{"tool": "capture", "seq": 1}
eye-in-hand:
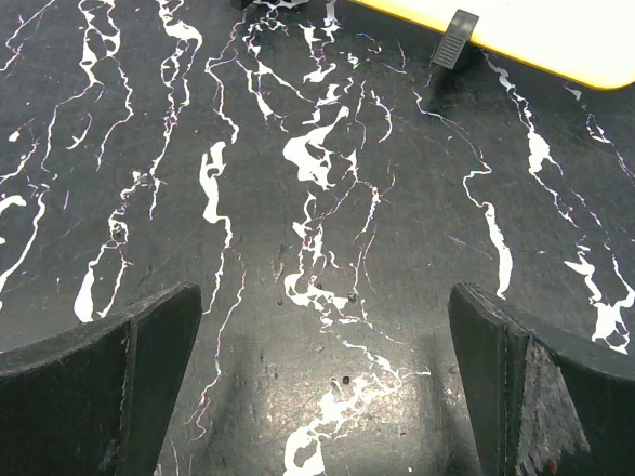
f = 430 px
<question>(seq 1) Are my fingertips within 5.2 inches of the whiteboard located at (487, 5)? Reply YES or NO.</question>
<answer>NO.</answer>
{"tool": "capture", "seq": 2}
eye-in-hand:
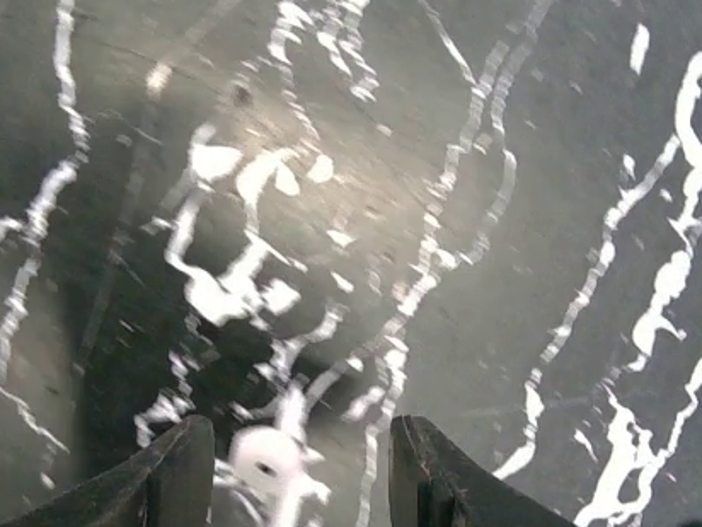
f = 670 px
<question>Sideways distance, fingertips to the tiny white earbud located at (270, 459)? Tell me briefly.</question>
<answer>0.3 inches to the left.</answer>
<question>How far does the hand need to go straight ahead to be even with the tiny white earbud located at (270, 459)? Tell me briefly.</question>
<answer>Around 0.2 inches to go.</answer>
